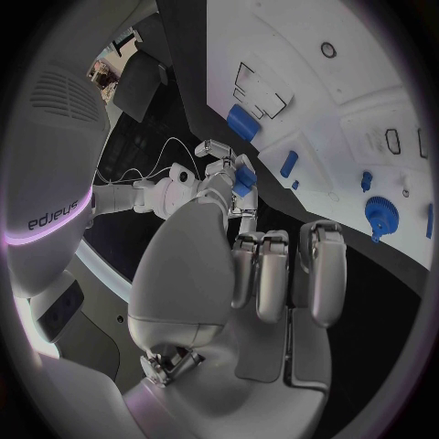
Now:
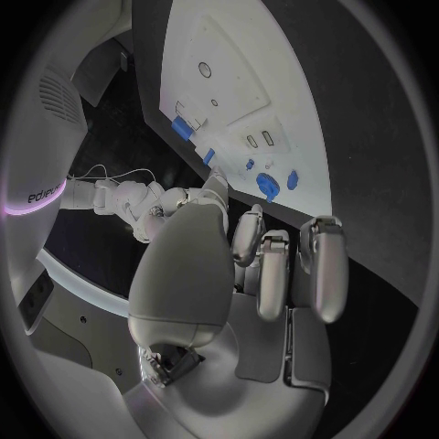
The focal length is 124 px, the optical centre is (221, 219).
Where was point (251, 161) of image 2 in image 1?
[368, 175]
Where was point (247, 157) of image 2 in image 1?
[363, 169]
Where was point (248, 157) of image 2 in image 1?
[364, 169]
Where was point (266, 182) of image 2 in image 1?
[384, 213]
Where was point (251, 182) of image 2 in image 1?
[347, 206]
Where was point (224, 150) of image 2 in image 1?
[316, 154]
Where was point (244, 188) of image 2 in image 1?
[329, 212]
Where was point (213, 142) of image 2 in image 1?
[298, 139]
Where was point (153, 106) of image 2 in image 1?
[197, 102]
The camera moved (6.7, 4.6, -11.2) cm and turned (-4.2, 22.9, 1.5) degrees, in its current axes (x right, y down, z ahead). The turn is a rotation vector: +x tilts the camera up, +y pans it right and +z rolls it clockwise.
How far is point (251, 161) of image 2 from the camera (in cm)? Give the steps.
In image 1: (368, 175)
Lens distortion: too large to triangulate
Depth ≈ 24.8 cm
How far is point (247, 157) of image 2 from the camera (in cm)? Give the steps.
In image 1: (363, 169)
Lens distortion: too large to triangulate
Depth ≈ 25.4 cm
